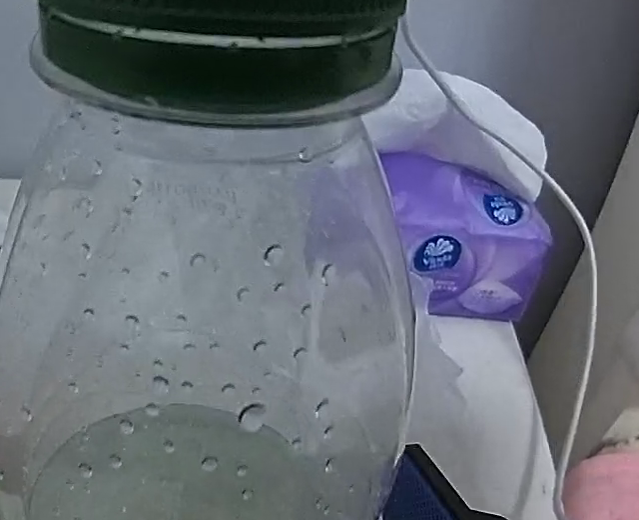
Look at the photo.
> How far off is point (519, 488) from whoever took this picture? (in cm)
Approx. 27.0 centimetres
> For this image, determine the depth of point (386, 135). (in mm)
Approx. 333 millimetres
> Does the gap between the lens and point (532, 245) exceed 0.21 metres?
Yes
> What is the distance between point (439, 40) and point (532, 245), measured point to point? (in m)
Approx. 0.140 metres
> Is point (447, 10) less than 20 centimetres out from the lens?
No
